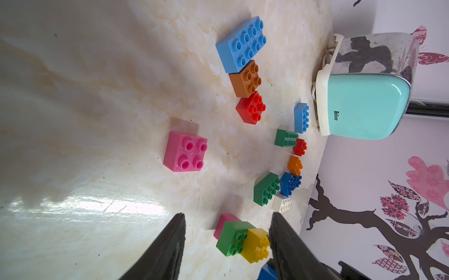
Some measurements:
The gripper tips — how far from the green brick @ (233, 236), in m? Distance is 0.121 metres.
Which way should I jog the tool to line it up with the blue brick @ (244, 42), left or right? Right, no doubt.
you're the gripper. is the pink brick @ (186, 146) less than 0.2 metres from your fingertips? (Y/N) Y
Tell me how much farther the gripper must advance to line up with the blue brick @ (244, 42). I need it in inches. Around 4.9 inches forward.
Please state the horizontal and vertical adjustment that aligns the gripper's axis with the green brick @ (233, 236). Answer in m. Shift 0.009 metres right and 0.106 metres down.
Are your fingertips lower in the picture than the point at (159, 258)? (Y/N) N.
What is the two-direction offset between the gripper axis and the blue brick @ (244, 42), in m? You'd move 0.019 metres right and 0.095 metres up.
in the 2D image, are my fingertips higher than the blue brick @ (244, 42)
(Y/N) N.
